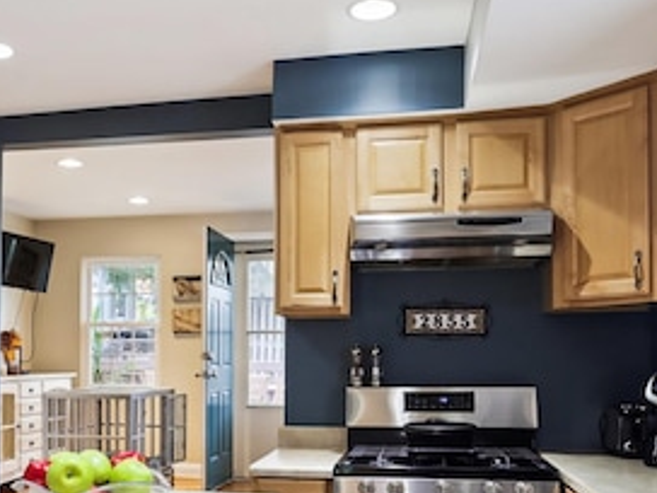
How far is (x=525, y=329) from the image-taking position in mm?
3465

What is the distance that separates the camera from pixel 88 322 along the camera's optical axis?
7.68 metres

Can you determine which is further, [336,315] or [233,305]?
[233,305]

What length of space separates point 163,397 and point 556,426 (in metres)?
4.28

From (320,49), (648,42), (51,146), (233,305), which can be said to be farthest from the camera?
(233,305)

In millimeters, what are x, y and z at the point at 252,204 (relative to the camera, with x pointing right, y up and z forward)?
(-699, 362, 7232)

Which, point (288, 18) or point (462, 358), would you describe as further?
point (462, 358)

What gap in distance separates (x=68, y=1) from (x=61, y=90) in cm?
91

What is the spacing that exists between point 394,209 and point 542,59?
769 mm

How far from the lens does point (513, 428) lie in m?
3.38

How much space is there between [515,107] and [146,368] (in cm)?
530

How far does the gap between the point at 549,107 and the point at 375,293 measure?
991 millimetres

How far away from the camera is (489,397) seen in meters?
3.39

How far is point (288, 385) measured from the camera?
349cm

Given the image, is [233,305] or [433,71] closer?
[433,71]

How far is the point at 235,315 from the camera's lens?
756 centimetres

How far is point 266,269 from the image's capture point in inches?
306

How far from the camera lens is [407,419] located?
11.1ft

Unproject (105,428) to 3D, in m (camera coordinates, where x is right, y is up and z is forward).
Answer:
(-1.91, -1.56, 6.52)

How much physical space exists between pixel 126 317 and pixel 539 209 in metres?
5.38

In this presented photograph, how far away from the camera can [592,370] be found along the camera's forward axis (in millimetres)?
3411

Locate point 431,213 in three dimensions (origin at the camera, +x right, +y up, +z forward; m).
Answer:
(0.38, 0.11, 3.18)

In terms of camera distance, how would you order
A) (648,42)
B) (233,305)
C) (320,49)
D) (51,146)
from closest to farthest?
(648,42), (320,49), (51,146), (233,305)
